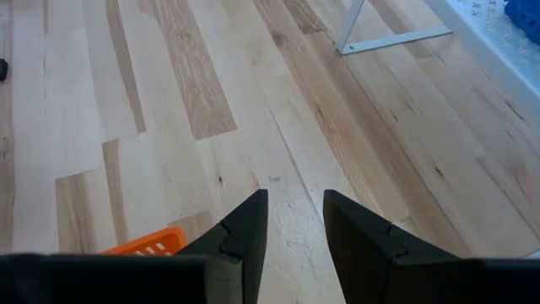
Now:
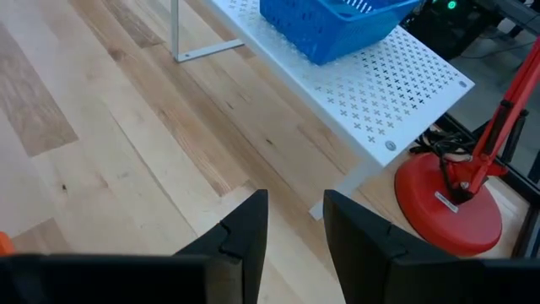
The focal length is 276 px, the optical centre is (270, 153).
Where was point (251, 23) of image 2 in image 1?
[489, 24]
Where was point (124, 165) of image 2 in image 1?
[277, 167]
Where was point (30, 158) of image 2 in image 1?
[195, 141]
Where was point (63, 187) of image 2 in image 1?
[220, 179]
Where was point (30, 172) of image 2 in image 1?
[194, 157]
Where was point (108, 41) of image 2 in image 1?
[272, 24]
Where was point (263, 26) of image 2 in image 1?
[508, 31]
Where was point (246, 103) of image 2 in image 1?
[414, 116]
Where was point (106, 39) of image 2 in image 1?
[271, 21]
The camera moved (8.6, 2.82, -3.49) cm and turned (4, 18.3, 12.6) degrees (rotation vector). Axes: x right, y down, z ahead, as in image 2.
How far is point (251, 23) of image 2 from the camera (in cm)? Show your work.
In image 1: (489, 24)
Lens distortion: small
Corrected for the turn = (489, 24) rotated by (-4, -18.3, -12.6) degrees = (344, 36)
Parallax in x = 344 − 251 = 93 px
Pixels from centre = 344 − 270 = 74 px
Depth = (focal length × move right − pixels from centre × move ahead) / parallax = (276 × 8.6 − 74 × (-3.49)) / 93 = (2373.6 − (-258.26)) / 93 = 2631.86 / 93 = 28.3 cm
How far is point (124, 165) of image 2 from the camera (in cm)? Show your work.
In image 1: (277, 167)
Lens distortion: small
Corrected for the turn = (277, 167) rotated by (-4, -18.3, -12.6) degrees = (192, 196)
Parallax in x = 192 − 124 = 68 px
Pixels from centre = 192 − 270 = -78 px
Depth = (focal length × move right − pixels from centre × move ahead) / parallax = (276 × 8.6 − (-78) × (-3.49)) / 68 = (2373.6 − 272.22) / 68 = 2101.38 / 68 = 30.9 cm
